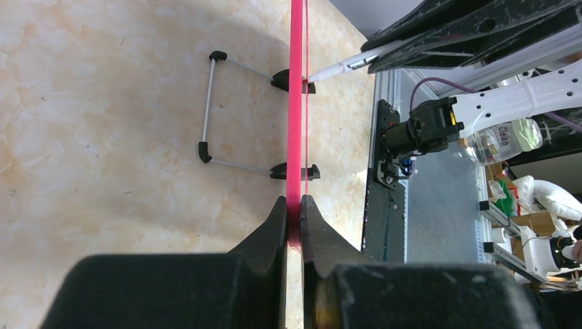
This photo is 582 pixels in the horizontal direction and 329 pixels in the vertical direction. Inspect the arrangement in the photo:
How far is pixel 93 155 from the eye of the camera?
0.281m

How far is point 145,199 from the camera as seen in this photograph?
0.302 meters

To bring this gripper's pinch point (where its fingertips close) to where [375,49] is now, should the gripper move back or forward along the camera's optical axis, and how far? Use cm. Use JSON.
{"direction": "forward", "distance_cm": 7.2}

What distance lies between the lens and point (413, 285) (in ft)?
0.103

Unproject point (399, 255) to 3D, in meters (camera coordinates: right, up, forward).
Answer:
(0.197, -0.172, 0.560)

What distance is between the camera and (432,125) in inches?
20.11

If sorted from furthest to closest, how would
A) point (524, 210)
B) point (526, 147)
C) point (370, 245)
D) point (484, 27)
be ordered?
1. point (524, 210)
2. point (526, 147)
3. point (370, 245)
4. point (484, 27)

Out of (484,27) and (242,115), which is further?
(242,115)

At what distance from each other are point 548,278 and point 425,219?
2.170ft

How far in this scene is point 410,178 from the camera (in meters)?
0.661

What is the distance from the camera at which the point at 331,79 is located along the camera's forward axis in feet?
1.844

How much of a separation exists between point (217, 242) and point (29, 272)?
16.3cm

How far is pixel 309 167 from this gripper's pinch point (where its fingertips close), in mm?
318

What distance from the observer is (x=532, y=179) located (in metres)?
2.871

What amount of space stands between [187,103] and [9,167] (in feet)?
0.574

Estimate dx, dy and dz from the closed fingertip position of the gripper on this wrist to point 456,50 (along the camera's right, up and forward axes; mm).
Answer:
(119, 104, 69)

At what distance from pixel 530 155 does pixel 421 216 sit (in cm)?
454.1

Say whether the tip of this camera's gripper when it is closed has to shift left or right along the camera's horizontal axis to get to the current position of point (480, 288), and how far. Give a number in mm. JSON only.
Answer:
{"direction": "right", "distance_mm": 20}

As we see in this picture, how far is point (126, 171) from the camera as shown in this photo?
297 mm

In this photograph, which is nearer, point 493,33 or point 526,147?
point 493,33

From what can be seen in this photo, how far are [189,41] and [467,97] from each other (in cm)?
44.1

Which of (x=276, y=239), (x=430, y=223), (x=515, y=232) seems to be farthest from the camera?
(x=515, y=232)

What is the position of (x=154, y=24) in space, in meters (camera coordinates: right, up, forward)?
(-0.170, 0.169, 0.354)

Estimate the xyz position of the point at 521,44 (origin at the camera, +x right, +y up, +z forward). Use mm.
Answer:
(156, 83, 203)

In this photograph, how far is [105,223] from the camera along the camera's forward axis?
275 mm

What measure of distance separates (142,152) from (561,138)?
5201 millimetres
